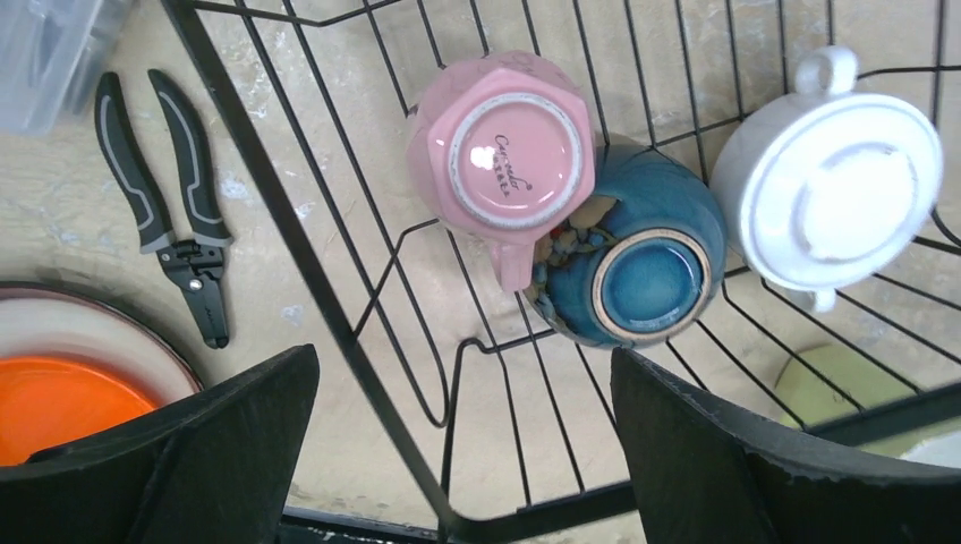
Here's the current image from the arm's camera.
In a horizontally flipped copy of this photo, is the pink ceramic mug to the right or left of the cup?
Right
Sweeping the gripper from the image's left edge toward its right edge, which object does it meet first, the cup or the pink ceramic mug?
The pink ceramic mug
